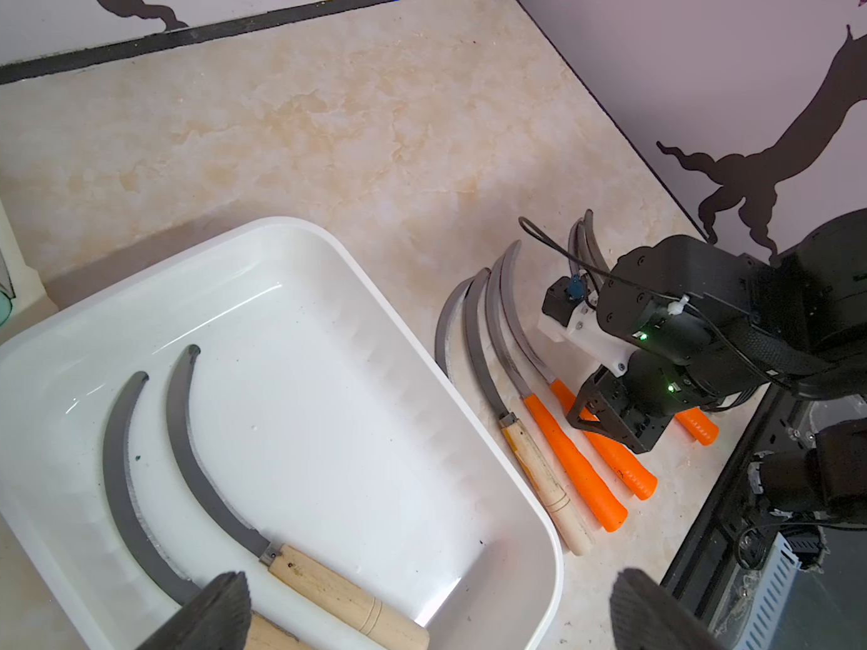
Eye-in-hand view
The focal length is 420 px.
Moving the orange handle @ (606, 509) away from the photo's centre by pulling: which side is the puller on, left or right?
right
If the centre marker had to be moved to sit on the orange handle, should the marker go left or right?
right
